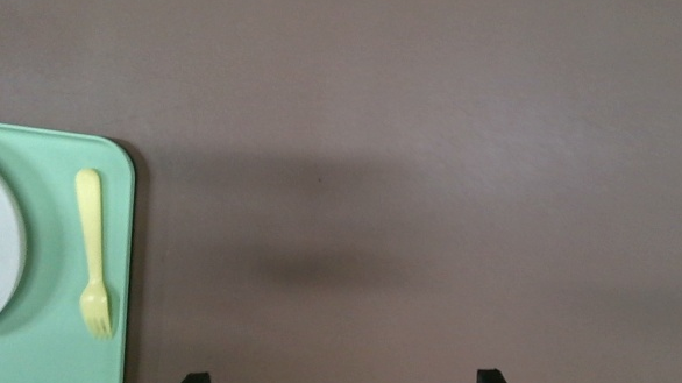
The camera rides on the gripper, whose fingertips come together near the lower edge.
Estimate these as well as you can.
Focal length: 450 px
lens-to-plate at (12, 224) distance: 40.7 cm
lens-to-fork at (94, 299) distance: 40.8 cm
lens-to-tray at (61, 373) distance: 42.4 cm
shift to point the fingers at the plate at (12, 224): left: 31.9 cm; up: 2.3 cm
